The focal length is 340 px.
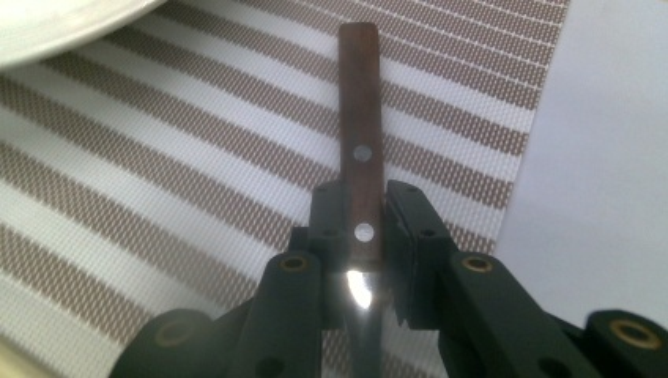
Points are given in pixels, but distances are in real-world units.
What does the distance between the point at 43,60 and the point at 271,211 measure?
11.9 cm

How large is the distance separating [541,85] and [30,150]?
193mm

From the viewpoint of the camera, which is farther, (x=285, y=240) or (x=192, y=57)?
(x=192, y=57)

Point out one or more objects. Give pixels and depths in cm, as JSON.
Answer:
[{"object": "knife", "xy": [361, 101], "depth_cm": 9.7}, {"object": "striped placemat", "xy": [158, 158], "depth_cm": 12.2}]

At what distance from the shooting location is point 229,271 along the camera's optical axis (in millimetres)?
106

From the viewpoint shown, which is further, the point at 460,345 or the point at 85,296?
the point at 85,296

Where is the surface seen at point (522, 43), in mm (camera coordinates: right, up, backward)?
(79, 61, -142)

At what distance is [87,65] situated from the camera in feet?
0.455

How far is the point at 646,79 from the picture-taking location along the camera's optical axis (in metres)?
0.134

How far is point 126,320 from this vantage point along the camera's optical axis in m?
0.100

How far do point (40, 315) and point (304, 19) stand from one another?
14.2cm

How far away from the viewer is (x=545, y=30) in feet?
0.475

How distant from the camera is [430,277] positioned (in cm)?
6.9

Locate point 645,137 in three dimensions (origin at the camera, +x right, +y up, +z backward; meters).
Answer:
(0.113, 0.018, -0.124)

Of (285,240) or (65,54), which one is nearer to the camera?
(285,240)

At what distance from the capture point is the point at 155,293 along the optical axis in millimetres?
103

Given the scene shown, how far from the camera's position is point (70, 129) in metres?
0.126

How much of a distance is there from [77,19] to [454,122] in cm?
13.0
